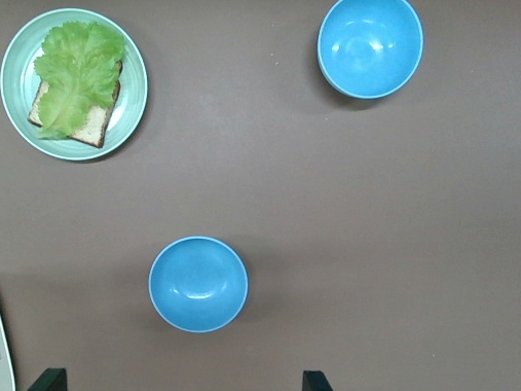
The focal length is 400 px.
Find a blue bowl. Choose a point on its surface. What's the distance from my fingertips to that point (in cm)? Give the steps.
Where the fingertips would meet: at (186, 379), depth: about 16.4 cm
Blue bowl: at (371, 33), depth: about 53.3 cm
Ahead = object depth - fingertip depth = 53.3 - 16.4 = 36.9 cm
Right of the fingertips: about 22.6 cm
Down from the fingertips: about -32.5 cm
Total distance = sqrt(ahead^2 + right^2 + down^2) = sqrt(36.9^2 + 22.6^2 + (-32.5)^2) = 54.1 cm
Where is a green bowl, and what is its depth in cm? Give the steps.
Location: (20, 80)
Opposite edges: (73, 8), (73, 160)
Size in the image = 160 - 8 = 152 px
Actual size: about 19.9 cm
Distance from the camera = focal length * actual size / size in the image = 400 * 19.9 / 152 = 52.4 cm
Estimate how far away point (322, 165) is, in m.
0.567
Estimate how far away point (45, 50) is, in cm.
52.8
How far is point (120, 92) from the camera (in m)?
0.549
